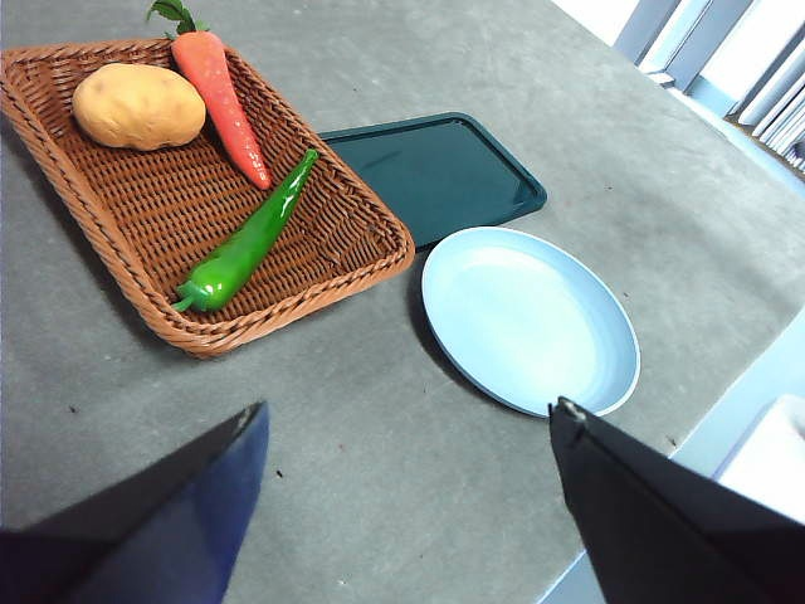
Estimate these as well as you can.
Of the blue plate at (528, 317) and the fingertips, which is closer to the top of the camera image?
The blue plate at (528, 317).
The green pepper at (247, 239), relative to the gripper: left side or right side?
Left.
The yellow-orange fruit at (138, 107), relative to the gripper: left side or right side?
Left.
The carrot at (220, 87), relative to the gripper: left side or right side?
Left.
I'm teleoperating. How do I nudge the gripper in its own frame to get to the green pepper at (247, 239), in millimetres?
Left 115 millimetres, then down 27 millimetres, then forward 274 millimetres.
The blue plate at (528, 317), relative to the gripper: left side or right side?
Right.
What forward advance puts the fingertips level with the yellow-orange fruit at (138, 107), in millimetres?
Approx. 329 millimetres.
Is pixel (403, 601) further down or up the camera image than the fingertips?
Down.
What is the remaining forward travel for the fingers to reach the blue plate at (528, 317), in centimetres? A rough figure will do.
Approx. 36 centimetres.
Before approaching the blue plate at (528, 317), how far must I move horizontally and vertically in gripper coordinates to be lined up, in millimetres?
Right 104 millimetres, then down 119 millimetres.
